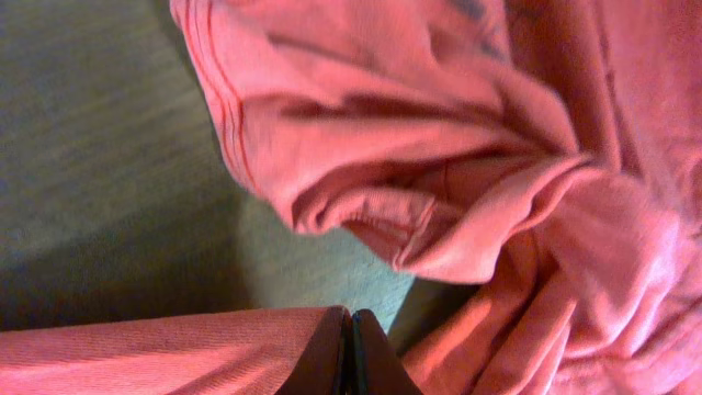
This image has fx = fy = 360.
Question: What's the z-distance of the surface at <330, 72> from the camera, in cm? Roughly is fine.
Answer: 13 cm.

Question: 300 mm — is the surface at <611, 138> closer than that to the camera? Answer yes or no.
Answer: Yes.

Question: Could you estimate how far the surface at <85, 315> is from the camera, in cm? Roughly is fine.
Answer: 13 cm.

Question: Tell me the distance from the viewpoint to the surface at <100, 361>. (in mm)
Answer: 127 mm.

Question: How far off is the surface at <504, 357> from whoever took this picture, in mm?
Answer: 139 mm.

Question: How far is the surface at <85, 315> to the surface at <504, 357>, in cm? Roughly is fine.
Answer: 16 cm.

